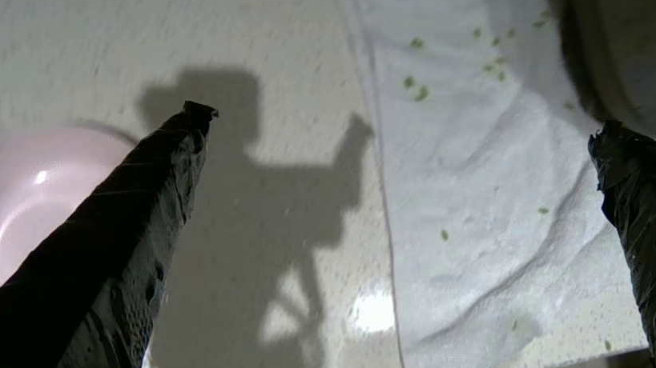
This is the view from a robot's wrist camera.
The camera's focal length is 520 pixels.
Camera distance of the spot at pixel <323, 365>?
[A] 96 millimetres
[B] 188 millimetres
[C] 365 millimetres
[C]
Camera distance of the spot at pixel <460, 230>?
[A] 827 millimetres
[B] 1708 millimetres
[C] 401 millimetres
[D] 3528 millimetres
[C]
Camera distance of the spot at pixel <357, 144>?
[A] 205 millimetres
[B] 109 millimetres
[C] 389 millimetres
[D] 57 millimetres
[C]
